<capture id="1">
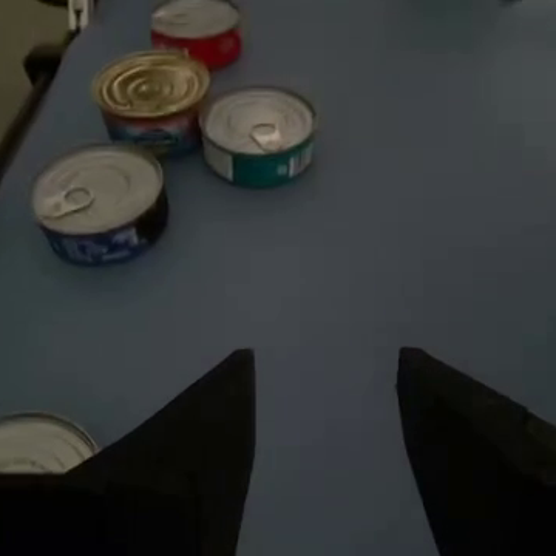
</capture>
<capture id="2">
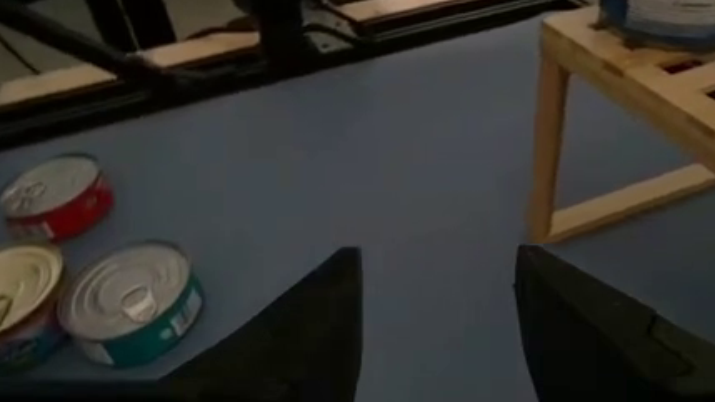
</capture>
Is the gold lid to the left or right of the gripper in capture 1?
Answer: Left.
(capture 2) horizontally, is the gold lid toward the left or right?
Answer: Left.
